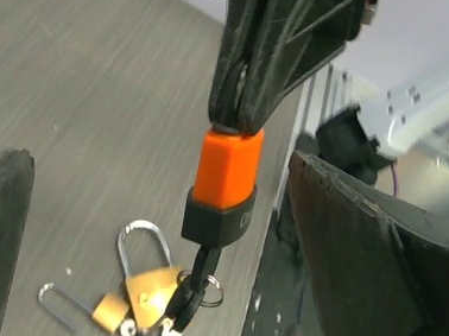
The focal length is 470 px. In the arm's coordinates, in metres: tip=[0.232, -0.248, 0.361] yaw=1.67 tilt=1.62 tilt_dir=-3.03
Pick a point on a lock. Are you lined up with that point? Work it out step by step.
Lock: pixel (152, 296)
Spot straight below the gripper: below the image
Offset right in the image ≈ 0.109 m
Offset up in the image ≈ 0.081 m
Image right, in the arm's axes = (cos(yaw), sin(yaw)) = (cos(1.67), sin(1.67)) = (-0.099, 0.995)
Image up, in the arm's axes = (-sin(yaw), cos(yaw)) = (-0.995, -0.099)
Move = offset right × image right + offset up × image up = 0.109 × (-0.099, 0.995) + 0.081 × (-0.995, -0.099) = (-0.091, 0.100) m
Goal = tip + move = (0.232, -0.248) + (-0.091, 0.100) = (0.141, -0.148) m
Length of the move = √((-0.091)² + 0.100²) = 0.135 m
Lined up (within 0.02 m)? 0.135 ≥ 0.02, so no
